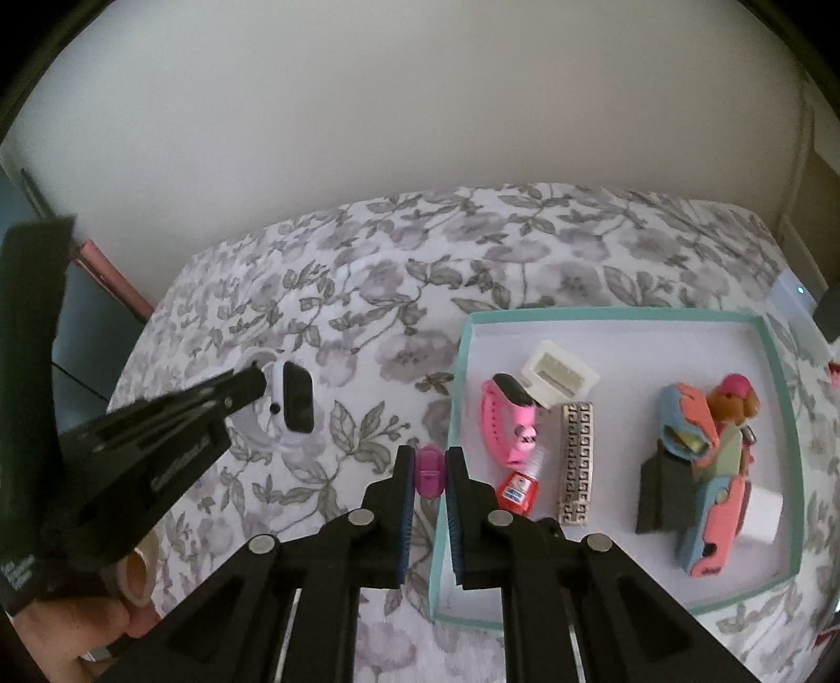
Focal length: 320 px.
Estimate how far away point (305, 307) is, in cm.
38.0
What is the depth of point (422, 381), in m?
0.279
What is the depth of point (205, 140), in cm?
41.4
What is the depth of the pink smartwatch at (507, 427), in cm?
21.0
